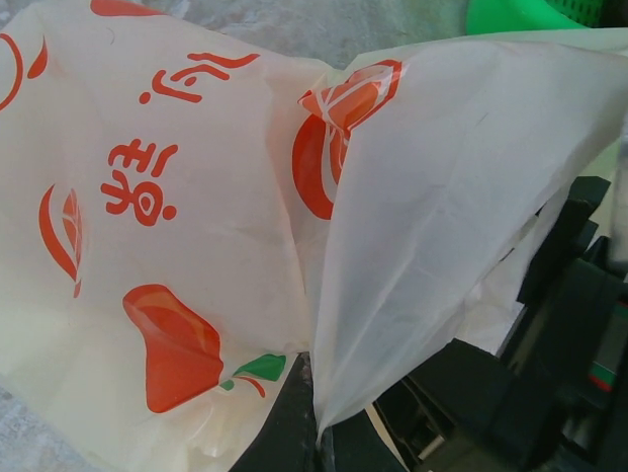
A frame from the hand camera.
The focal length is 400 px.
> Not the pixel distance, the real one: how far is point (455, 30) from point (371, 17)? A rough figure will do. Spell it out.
Six centimetres.
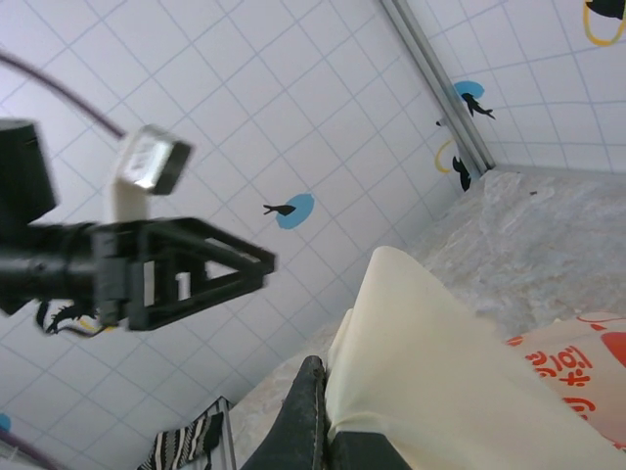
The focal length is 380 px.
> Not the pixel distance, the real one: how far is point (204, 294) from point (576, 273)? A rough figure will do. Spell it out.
Forty-six centimetres.
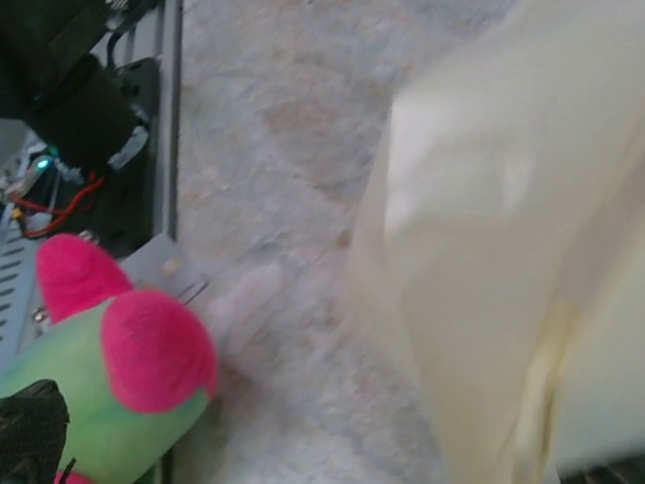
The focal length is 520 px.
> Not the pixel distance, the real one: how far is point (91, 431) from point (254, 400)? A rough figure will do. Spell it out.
Seven centimetres.
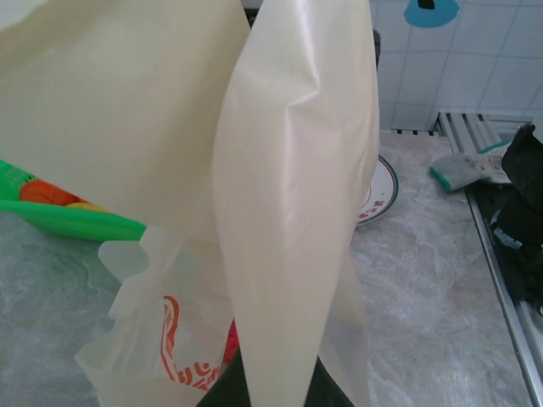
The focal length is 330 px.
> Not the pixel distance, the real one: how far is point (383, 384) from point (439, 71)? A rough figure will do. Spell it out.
Fifty-five centimetres.
